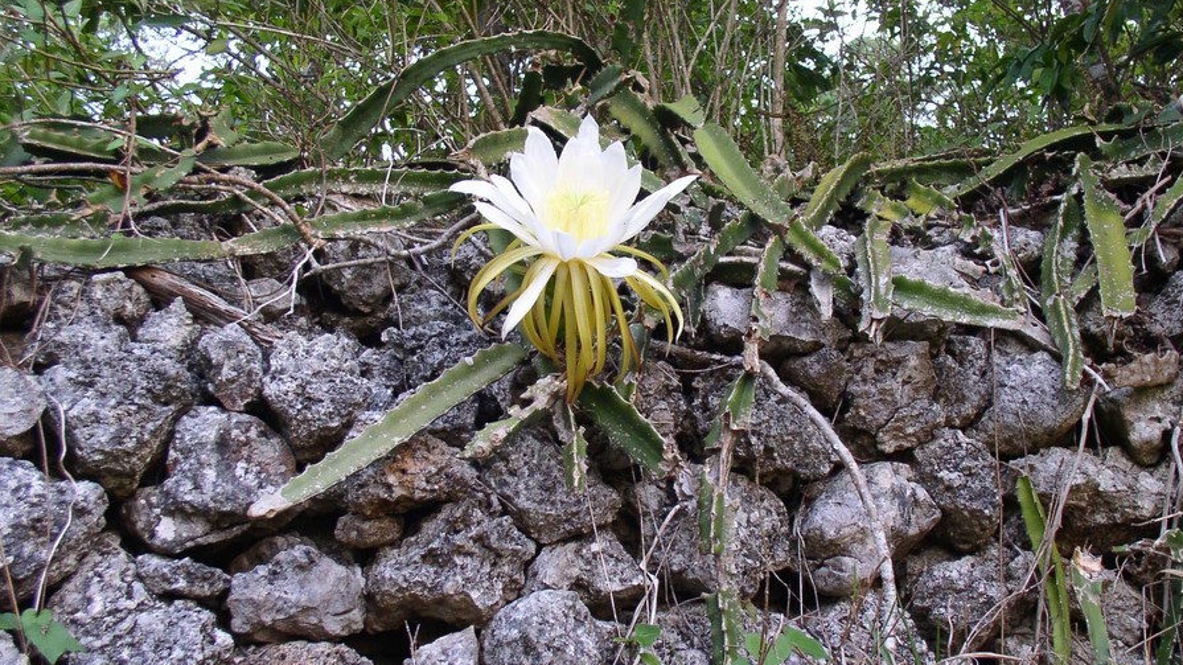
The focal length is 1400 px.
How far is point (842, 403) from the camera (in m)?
1.72
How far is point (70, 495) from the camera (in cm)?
144.3
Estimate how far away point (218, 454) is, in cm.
150.5
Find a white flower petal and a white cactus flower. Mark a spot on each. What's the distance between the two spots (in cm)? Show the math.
White flower petal: pixel (534, 169), depth: about 150.2 cm
White cactus flower: pixel (572, 249), depth: about 145.3 cm
Difference in the image plane: about 10.0 cm
Depth difference = 150.2 - 145.3 = 4.9 cm
Distance = sqrt(difference in the image plane^2 + depth difference^2) = sqrt(10.0^2 + 4.9^2) = 11.1 cm
